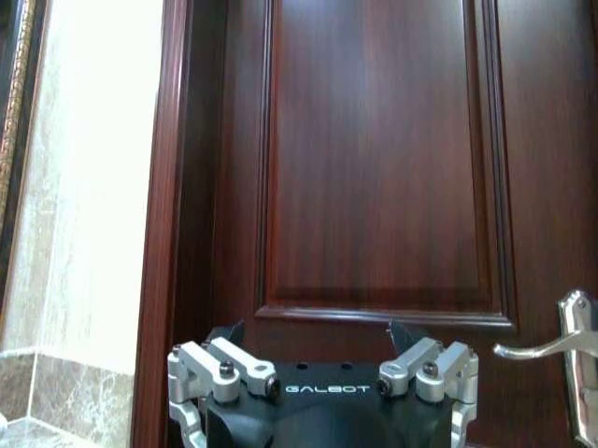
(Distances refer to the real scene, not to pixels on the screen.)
The estimated distance from the point at [329, 175] to the point at [67, 338] is 61.1 cm.
The point at [329, 175] has a depth from the camera of 55.0 cm.
The point at [300, 215] and the point at [562, 146] differ in depth, and the closer of them is the point at [562, 146].
The point at [447, 25] lies at roughly 49.1 cm from the camera.
The camera is separated from the point at [266, 241] by 59.0 cm.
A straight line from the point at [562, 146] to the point at [300, 215] would be 38.9 cm long.
Relative to the camera, the point at [143, 263] sits at a depth of 57.7 cm.
From where the picture was taken, the point at [67, 338] is about 64.6 cm away.
